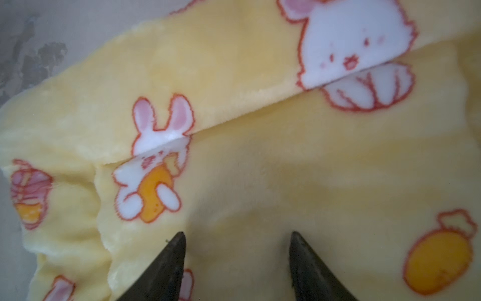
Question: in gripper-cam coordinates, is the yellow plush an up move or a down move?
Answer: up

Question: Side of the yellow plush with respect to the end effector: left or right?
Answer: left

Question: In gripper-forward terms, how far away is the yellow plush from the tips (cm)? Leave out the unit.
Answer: 3.8

